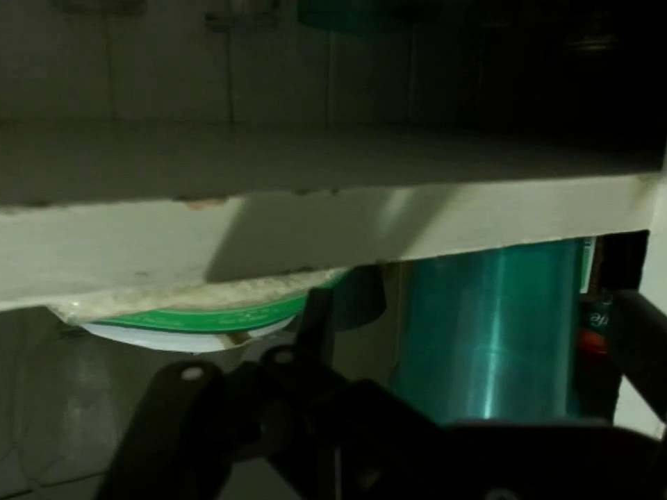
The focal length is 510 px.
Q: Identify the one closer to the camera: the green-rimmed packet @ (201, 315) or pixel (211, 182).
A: pixel (211, 182)
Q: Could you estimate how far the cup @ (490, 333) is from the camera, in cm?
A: 19.0 cm
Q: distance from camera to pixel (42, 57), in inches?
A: 13.3 in
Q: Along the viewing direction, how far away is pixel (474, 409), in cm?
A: 19.3 cm
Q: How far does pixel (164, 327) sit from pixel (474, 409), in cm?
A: 11.9 cm
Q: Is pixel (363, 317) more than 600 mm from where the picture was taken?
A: no
